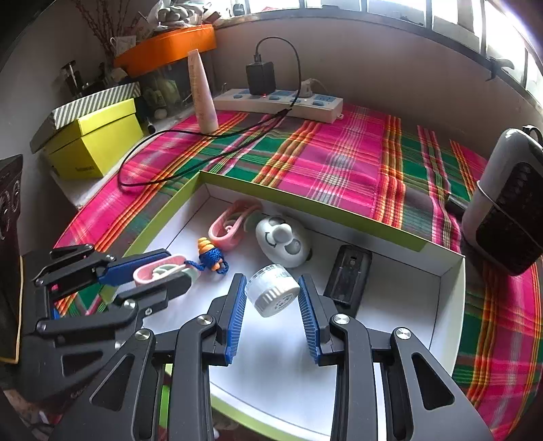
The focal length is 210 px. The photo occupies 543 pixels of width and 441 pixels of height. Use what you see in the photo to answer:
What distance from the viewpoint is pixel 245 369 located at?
11.3 cm

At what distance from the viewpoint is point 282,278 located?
10.8cm

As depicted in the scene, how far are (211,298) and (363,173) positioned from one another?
0.644ft

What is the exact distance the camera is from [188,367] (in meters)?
0.052

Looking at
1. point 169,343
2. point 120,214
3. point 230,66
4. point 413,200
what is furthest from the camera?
point 230,66

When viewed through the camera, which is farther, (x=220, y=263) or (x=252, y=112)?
(x=252, y=112)

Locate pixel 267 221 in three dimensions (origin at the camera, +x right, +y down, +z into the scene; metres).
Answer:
(-0.002, -0.004, 0.158)

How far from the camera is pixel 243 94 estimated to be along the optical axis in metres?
0.358

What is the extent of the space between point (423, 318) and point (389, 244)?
0.065 meters

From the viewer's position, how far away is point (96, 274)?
0.105 meters

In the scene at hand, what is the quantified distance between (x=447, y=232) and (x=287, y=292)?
0.180m

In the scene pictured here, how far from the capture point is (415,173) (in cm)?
21.1

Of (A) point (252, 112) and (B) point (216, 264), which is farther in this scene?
(A) point (252, 112)

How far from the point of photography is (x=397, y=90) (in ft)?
0.994

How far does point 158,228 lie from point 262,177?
0.120m

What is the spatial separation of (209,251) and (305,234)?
7.4 cm

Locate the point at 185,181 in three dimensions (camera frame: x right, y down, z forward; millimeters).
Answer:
(-101, -56, 235)

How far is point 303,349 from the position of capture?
4.67 inches

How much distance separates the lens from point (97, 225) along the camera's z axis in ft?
0.705

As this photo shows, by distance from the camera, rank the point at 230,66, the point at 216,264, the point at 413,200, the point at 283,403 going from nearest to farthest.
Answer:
1. the point at 283,403
2. the point at 216,264
3. the point at 413,200
4. the point at 230,66

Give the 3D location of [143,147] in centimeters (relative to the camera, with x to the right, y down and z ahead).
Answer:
(-24.0, -15.3, 32.4)

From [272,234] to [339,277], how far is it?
5.6 centimetres

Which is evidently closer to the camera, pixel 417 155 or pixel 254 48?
pixel 417 155
